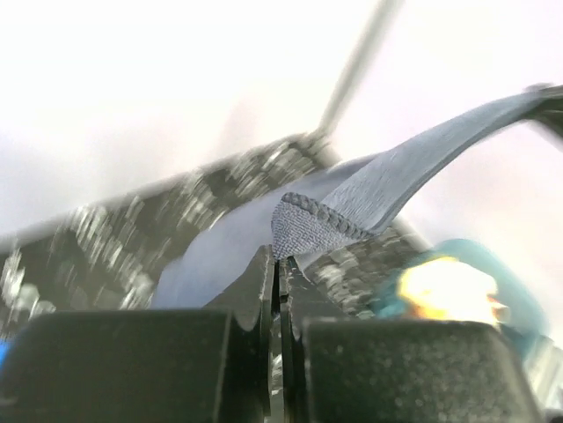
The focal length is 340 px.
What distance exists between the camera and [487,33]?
62.8 centimetres

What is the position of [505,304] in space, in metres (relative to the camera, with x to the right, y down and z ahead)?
(0.500, 0.201, 0.763)

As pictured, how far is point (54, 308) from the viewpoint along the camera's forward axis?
0.522 m

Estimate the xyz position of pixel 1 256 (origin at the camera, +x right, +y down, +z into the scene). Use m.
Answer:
(-0.454, 0.068, 0.547)

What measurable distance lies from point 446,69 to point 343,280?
1.594ft

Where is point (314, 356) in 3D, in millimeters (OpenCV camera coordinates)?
(3, 14, 33)

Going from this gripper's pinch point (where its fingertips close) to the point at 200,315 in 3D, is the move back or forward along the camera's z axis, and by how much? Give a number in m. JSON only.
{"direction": "back", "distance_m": 0.114}

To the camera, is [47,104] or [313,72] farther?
[313,72]

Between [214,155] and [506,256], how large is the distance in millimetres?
691

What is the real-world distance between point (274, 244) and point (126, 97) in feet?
1.568

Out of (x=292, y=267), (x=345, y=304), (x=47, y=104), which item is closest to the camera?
(x=292, y=267)

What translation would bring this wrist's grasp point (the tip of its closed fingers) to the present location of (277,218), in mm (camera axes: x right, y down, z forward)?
(0, -18, -13)

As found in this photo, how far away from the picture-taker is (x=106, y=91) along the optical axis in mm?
479

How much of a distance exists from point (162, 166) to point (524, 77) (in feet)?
2.284

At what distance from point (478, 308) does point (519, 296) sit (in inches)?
7.60

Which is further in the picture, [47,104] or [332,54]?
[332,54]

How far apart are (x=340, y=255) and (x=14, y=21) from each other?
64.0 cm

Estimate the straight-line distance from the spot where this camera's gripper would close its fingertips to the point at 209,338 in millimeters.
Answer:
115

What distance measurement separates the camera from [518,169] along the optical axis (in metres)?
0.678

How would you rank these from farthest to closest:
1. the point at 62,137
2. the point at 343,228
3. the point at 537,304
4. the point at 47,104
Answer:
the point at 537,304
the point at 62,137
the point at 47,104
the point at 343,228

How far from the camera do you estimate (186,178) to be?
75.7 cm

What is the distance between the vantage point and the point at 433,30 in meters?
0.689

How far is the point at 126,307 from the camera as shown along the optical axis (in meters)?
0.555

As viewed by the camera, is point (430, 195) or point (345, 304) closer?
point (345, 304)

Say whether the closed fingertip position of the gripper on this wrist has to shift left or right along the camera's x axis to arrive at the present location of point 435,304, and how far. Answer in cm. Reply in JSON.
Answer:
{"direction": "right", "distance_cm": 28.4}

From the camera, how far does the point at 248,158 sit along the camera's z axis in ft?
2.841

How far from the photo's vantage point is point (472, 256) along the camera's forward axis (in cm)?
79.8
